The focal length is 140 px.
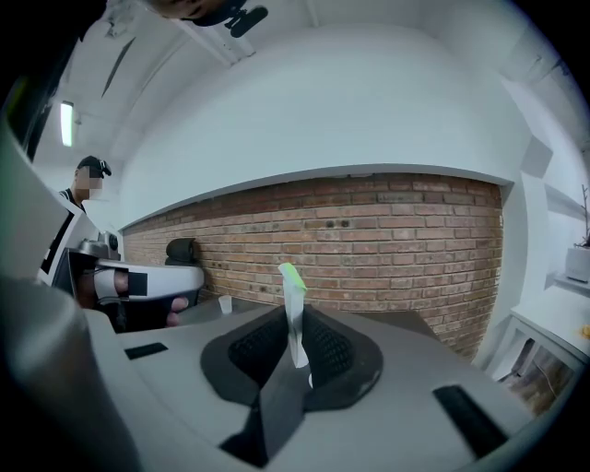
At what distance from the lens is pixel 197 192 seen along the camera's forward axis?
718 mm

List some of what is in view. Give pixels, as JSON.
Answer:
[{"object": "straw", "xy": [293, 310]}]

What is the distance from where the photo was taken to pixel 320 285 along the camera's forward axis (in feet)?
2.131

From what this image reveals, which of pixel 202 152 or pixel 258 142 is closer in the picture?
pixel 258 142

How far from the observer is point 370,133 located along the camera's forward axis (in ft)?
1.456

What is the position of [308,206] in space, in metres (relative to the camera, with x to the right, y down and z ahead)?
(0.063, -0.143, 0.659)

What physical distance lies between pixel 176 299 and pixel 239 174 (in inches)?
25.37

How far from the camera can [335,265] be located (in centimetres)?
62.8

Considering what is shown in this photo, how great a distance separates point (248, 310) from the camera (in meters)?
0.664

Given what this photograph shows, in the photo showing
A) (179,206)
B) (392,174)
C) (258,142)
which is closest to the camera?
(392,174)

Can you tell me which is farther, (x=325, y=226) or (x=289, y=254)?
(x=289, y=254)

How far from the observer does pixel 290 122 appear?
540 millimetres

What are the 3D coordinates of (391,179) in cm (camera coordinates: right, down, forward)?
(44.0, -26.4, 54.0)

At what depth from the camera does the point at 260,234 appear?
0.742 meters

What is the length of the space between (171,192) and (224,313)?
0.958m

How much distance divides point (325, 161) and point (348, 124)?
7.97 inches

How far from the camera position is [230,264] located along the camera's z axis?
81.3 centimetres

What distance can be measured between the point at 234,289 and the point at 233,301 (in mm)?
88
